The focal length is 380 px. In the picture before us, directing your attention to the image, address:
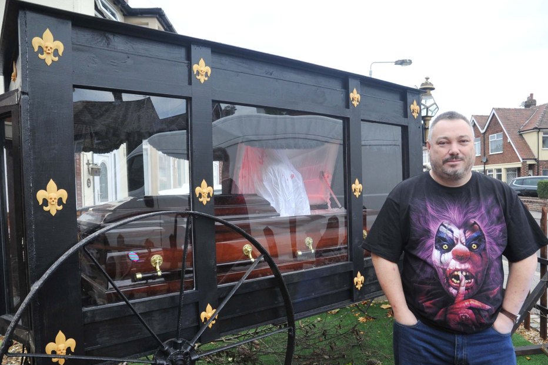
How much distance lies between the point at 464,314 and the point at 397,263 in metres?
0.38

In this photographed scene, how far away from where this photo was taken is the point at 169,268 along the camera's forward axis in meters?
2.15

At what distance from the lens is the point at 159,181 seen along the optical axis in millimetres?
2219

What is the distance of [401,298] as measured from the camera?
6.43 ft

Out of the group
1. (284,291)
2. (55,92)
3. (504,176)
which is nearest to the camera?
(55,92)

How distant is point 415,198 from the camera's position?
2.00 m

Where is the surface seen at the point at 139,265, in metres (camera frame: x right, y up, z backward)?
(-0.74, -0.45, -2.07)

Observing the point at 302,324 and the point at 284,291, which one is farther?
the point at 302,324

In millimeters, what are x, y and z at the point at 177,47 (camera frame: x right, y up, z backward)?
(-531, 742, -2088)

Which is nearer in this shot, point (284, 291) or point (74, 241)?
point (74, 241)

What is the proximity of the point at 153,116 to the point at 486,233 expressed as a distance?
6.10ft

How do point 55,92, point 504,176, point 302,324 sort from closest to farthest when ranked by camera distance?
point 55,92, point 302,324, point 504,176

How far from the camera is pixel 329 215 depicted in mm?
2935

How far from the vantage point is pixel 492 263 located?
189cm

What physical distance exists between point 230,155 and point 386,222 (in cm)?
106

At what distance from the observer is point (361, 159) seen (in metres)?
2.99

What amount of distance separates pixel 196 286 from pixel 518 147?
32.6 metres

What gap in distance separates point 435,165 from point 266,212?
1.20m

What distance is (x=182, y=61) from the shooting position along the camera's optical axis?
2.09 m

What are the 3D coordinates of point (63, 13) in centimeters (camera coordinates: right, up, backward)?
(-94, 76, -169)

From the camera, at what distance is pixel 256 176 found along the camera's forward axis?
2779 millimetres

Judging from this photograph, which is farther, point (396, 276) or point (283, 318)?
point (283, 318)

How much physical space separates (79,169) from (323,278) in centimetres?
172
